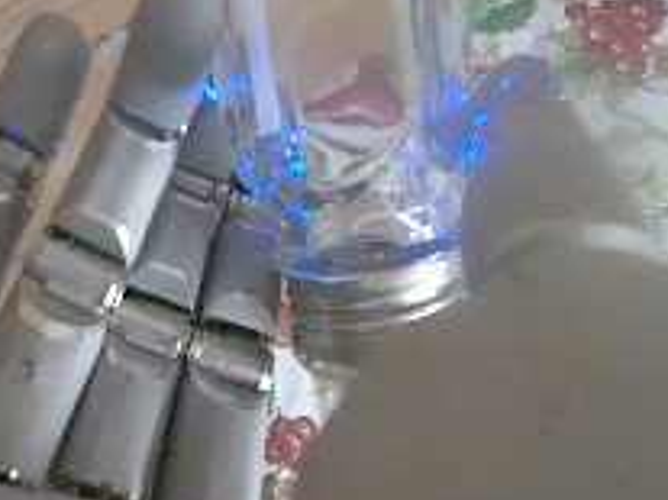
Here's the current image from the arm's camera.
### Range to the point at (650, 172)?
63.7 cm

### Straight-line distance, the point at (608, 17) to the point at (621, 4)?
1.7 cm

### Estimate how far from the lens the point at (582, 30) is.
66.3 cm

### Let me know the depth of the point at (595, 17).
67.0 cm

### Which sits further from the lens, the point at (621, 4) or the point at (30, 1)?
The point at (621, 4)

